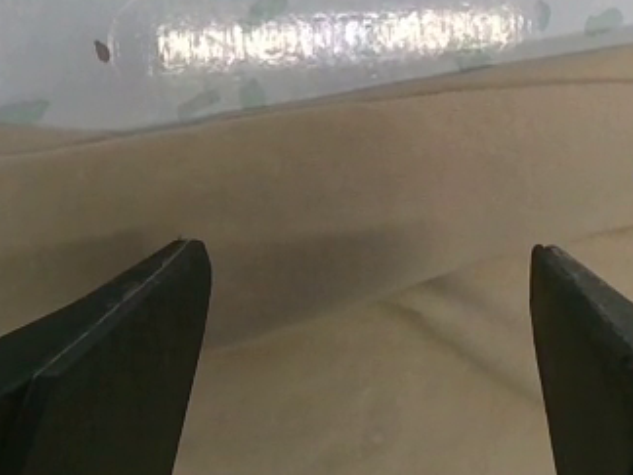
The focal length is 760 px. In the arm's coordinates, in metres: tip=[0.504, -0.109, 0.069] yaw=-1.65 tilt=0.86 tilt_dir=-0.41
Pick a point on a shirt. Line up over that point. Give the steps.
Shirt: pixel (358, 208)
Going straight down, the gripper lands at: (311, 224)
Offset right in the picture ~ 0.012 m
Offset up in the picture ~ 0.004 m
Picture right, in the arm's axes = (cos(yaw), sin(yaw)) = (cos(-1.65), sin(-1.65)) = (-0.079, -0.997)
Picture up, in the arm's axes = (-sin(yaw), cos(yaw)) = (0.997, -0.079)
Move = offset right * picture right + offset up * picture up = 0.012 * (-0.079, -0.997) + 0.004 * (0.997, -0.079) = (0.003, -0.012) m
Goal = tip + move = (0.504, -0.109) + (0.003, -0.012) = (0.507, -0.121) m
Distance to move = sqrt(0.003**2 + (-0.012)**2) = 0.012 m
Already lined up (within 0.02 m)? 0.012 < 0.02, so yes
